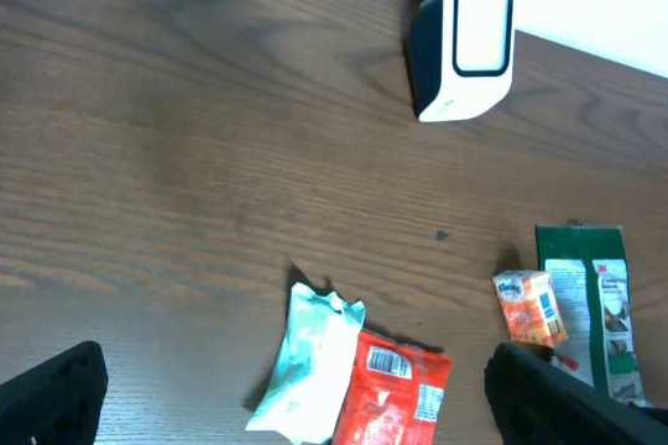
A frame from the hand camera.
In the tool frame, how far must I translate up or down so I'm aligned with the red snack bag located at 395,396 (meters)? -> Move 0.222 meters down.
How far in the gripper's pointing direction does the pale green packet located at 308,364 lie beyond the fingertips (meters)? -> About 0.181 meters along the axis.
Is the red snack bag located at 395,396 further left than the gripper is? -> No.
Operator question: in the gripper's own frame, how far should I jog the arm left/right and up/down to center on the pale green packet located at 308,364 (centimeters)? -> Go 1.4 centimeters right and 18.4 centimeters down.
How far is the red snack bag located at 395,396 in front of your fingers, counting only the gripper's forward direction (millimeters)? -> It's 181 millimeters.
